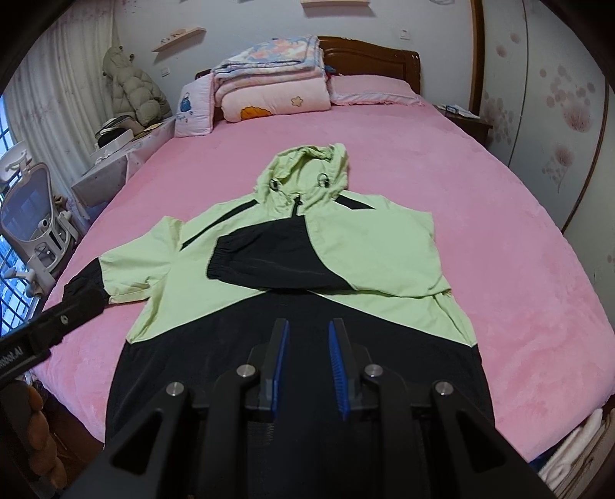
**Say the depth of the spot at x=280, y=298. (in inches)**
13.9 in, roughly.

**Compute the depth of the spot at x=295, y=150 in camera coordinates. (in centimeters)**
About 62.6 cm.

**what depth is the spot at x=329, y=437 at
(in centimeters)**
Estimated at 21.1 cm.

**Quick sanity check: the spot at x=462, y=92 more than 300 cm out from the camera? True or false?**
False.

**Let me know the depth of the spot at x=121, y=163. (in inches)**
34.4 in.

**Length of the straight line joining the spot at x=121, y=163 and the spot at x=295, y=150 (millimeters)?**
1016 mm

